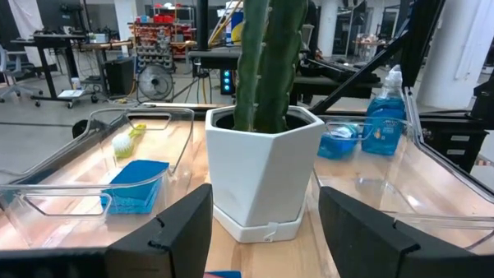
Q1. Forward distance along the gripper's pointing direction, fingertips to the blue sponge at (133, 198)?
A1. 0.207 m

Q2. Forward distance along the gripper's pointing direction, fingertips to the cactus at (274, 16)?
A2. 0.174 m

Q3. Forward distance along the gripper's pointing direction, fingertips to the white pot at (261, 163)?
A3. 0.158 m

Q4. Operator question: how far should I jog the arm left/right and up/down to center on the cactus at (274, 16)?
A4. 0.016 m right / 0.087 m up

Q5. what's the in-plane offset to the blue sponge at (133, 198) from the tool tip's line
A5. 0.156 m left / 0.123 m down

